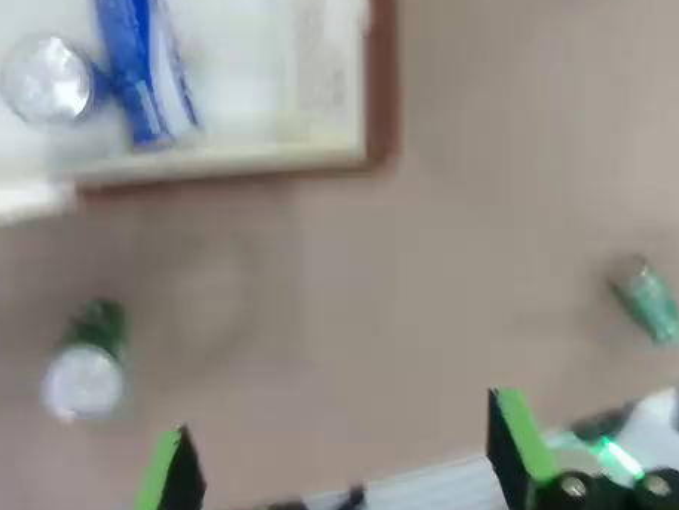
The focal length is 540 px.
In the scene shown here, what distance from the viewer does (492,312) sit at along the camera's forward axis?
0.541m

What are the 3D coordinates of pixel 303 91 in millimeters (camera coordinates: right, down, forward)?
(-28, -130, 414)

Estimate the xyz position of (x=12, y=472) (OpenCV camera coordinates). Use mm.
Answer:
(-311, 207, 419)

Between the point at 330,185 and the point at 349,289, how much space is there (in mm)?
96

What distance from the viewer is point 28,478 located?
0.425 metres

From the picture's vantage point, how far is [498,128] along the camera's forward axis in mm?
495

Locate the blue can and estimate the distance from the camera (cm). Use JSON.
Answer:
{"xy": [147, 78], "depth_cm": 33.8}

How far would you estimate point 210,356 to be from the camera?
1.505ft

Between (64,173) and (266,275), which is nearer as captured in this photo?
(64,173)

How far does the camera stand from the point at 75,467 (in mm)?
438

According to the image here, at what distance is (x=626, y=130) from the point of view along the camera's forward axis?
54.5 cm

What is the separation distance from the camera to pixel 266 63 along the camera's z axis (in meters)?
0.409

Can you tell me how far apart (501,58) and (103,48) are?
35.6cm

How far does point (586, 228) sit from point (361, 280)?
10.54 inches

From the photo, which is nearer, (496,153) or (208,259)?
(208,259)

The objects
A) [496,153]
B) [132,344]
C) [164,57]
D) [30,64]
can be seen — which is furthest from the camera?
[496,153]

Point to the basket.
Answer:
(376, 45)

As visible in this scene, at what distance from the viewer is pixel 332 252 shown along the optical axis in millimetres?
472

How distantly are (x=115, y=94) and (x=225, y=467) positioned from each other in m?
0.352
